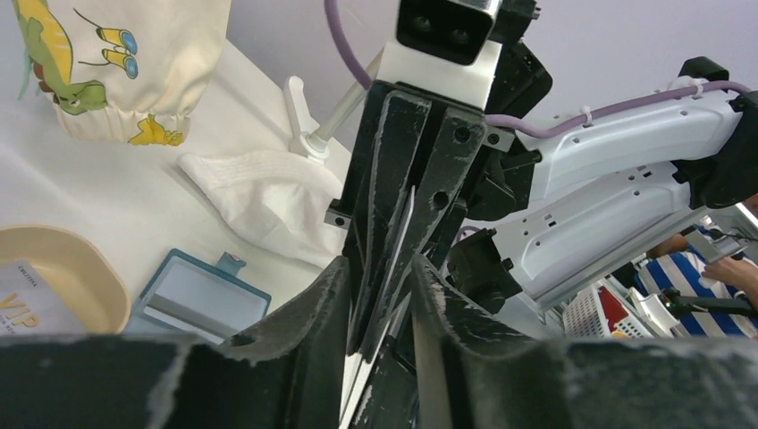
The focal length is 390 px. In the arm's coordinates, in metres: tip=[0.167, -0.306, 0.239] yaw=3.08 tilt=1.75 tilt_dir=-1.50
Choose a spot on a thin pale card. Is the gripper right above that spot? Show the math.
Thin pale card: at (35, 313)
Going straight down, the gripper lands: below the image
Offset right in the image ≈ -0.126 m
Offset up in the image ≈ 0.055 m
Image right, in the arm's axes = (cos(yaw), sin(yaw)) = (cos(3.08), sin(3.08)) = (-0.998, 0.062)
Image up, in the arm's axes = (-sin(yaw), cos(yaw)) = (-0.062, -0.998)
Move = offset right × image right + offset up × image up = -0.126 × (-0.998, 0.062) + 0.055 × (-0.062, -0.998) = (0.122, -0.063) m
New position = tip + move = (0.167, -0.306) + (0.122, -0.063) = (0.289, -0.369) m
Distance to move = √(0.122² + (-0.063)²) = 0.137 m
Lined up (within 0.02 m)? 0.137 ≥ 0.02, so no
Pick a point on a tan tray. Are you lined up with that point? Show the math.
Tan tray: at (62, 255)
Going straight down, the gripper lands: below the image
Offset right in the image ≈ -0.135 m
Offset up in the image ≈ 0.093 m
Image right, in the arm's axes = (cos(yaw), sin(yaw)) = (cos(3.08), sin(3.08)) = (-0.998, 0.062)
Image up, in the arm's axes = (-sin(yaw), cos(yaw)) = (-0.062, -0.998)
Move = offset right × image right + offset up × image up = -0.135 × (-0.998, 0.062) + 0.093 × (-0.062, -0.998) = (0.129, -0.101) m
New position = tip + move = (0.167, -0.306) + (0.129, -0.101) = (0.296, -0.407) m
Distance to move = √(0.129² + (-0.101)²) = 0.164 m
Lined up (within 0.02 m)? 0.164 ≥ 0.02, so no
